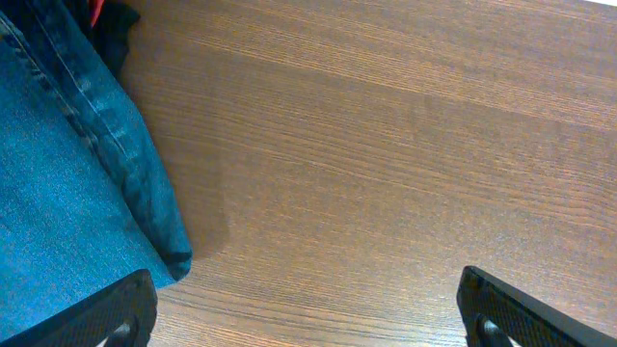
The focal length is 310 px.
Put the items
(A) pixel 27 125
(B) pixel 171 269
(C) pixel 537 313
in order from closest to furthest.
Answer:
(C) pixel 537 313 < (A) pixel 27 125 < (B) pixel 171 269

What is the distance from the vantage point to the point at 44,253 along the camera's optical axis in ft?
0.781

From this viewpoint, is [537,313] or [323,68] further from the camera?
[323,68]

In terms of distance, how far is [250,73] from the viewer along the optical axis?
340mm

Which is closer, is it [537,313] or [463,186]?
[537,313]

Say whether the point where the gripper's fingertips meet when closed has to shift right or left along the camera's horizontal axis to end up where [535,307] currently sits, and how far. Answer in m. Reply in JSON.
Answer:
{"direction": "right", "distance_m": 0.050}

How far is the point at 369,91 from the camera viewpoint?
342mm

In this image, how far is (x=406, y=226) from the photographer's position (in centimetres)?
32.5

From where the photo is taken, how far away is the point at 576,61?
353 mm

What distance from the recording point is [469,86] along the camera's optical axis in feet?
1.136

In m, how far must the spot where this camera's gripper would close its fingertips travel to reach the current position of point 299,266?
0.230

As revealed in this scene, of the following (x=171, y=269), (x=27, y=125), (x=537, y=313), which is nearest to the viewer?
(x=537, y=313)

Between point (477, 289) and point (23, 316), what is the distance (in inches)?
13.35

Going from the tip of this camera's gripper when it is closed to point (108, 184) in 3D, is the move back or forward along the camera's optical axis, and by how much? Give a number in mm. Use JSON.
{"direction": "forward", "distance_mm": 145}

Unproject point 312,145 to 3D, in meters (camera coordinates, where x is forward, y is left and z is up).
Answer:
(0.332, -0.004, 0.031)

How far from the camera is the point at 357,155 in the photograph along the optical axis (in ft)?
1.091

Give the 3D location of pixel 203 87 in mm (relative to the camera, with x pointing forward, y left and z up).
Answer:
(336, 113, 94)

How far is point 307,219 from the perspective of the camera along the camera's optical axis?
32.3 cm

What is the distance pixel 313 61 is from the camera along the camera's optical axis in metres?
0.344

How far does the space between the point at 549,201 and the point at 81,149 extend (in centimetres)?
44.2

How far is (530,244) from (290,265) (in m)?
0.253

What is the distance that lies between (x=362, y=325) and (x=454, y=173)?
18.4 cm

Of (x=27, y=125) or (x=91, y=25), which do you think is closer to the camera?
(x=27, y=125)

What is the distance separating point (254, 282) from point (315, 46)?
0.260 m

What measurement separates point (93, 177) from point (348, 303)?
9.93 inches

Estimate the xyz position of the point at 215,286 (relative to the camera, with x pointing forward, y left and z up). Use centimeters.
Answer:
(31.2, 9.4, -11.3)

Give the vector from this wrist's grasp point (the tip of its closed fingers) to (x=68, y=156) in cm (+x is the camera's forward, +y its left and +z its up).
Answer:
(13.0, 17.4, 4.6)
